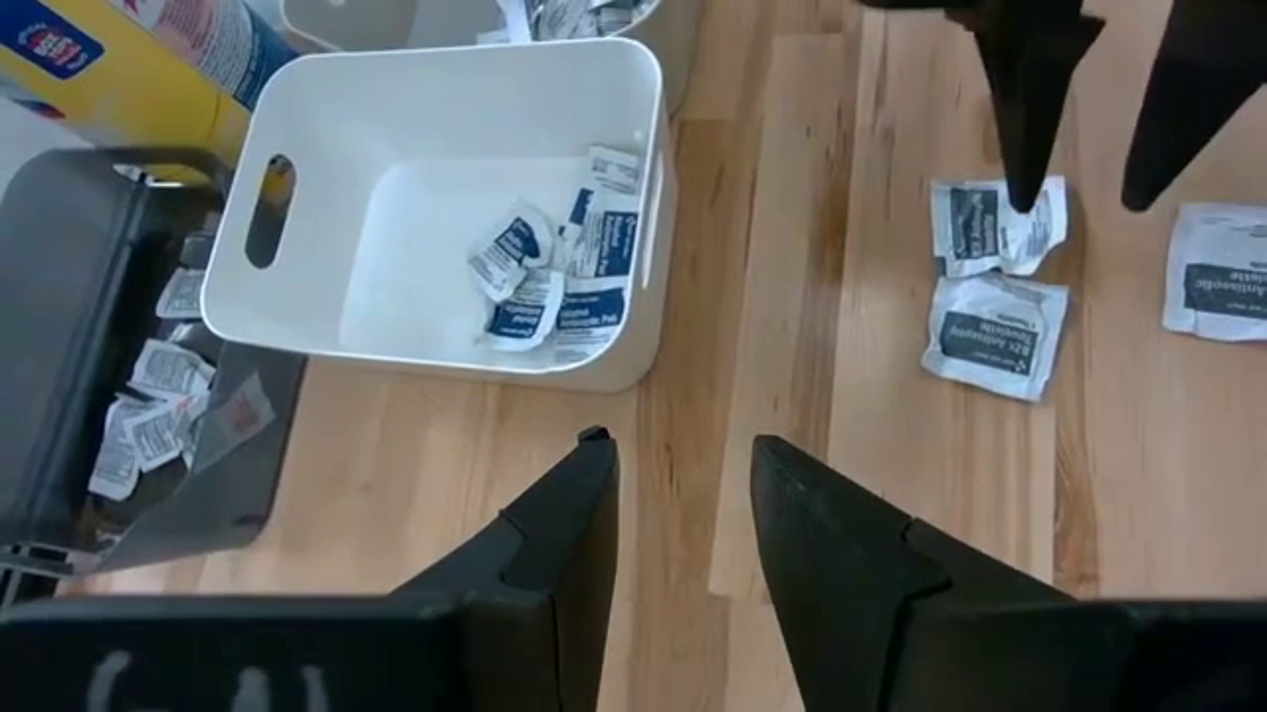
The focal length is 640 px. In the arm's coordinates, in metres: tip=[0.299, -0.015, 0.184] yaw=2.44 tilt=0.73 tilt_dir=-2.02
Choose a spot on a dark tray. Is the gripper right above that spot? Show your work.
Dark tray: at (80, 376)
Where the gripper would land: (756, 547)
Gap right in the image ~ -0.371 m
Gap up in the image ~ 0.098 m
Image right, in the arm's axes = (cos(yaw), sin(yaw)) = (cos(2.44), sin(2.44)) = (-0.764, 0.645)
Image up, in the arm's axes = (-sin(yaw), cos(yaw)) = (-0.645, -0.764)
Move = gap right * image right + gap up * image up = -0.371 * (-0.764, 0.645) + 0.098 * (-0.645, -0.764) = (0.220, -0.314) m
Target = tip + move = (0.299, -0.015) + (0.220, -0.314) = (0.519, -0.329) m
Distance to move = sqrt(0.220**2 + (-0.314)**2) = 0.383 m
Lined up (within 0.02 m)? 0.383 >= 0.02, so no
